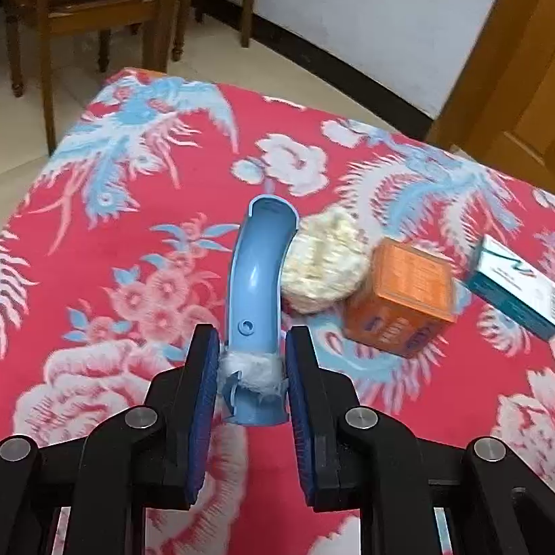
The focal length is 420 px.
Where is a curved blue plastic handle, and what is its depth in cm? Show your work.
Location: (255, 280)
Endpoints: (251, 426), (265, 195)
Apparent span = sqrt((265 - 251)**2 + (426 - 195)**2) = 231 px
Actual span ~ 7.4 cm
Distance = focal length * actual span / apparent span = 420 * 7.4 / 231 = 13.5 cm
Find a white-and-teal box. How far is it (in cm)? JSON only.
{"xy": [516, 287], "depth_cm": 26.5}
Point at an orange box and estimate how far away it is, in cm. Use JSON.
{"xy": [404, 298], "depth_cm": 20.3}
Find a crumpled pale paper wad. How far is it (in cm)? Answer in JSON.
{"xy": [323, 263], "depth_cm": 20.8}
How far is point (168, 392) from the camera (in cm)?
8.7
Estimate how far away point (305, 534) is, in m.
0.152
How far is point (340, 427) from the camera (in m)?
0.074
